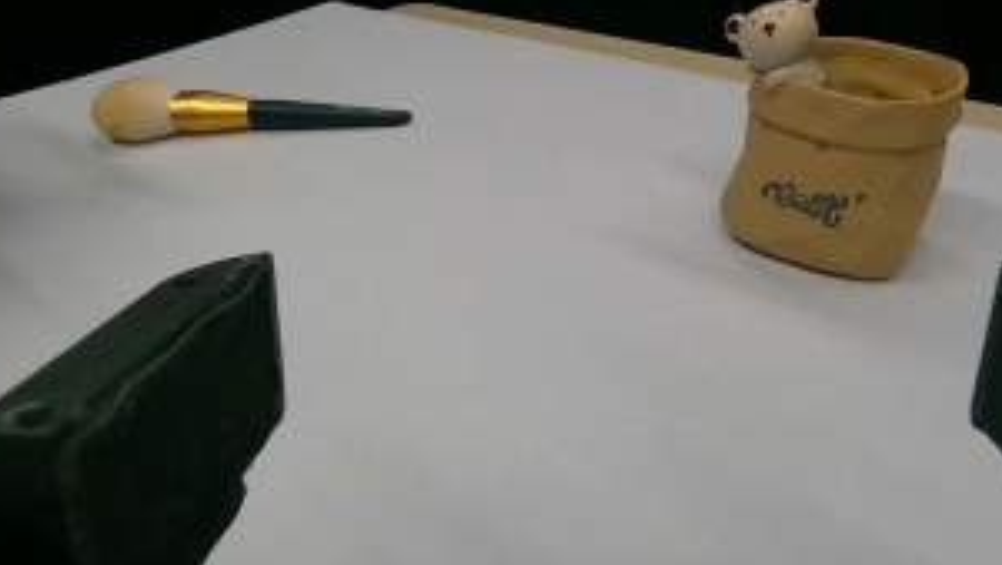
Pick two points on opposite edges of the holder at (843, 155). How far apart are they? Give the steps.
Physical size ≈ 10.0 cm
Edges: (784, 258), (853, 38)
Size in the image = sqrt((853 - 784)^2 + (258 - 38)^2) = 231 px
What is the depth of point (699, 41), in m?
1.55
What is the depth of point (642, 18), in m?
1.50
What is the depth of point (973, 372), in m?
0.24
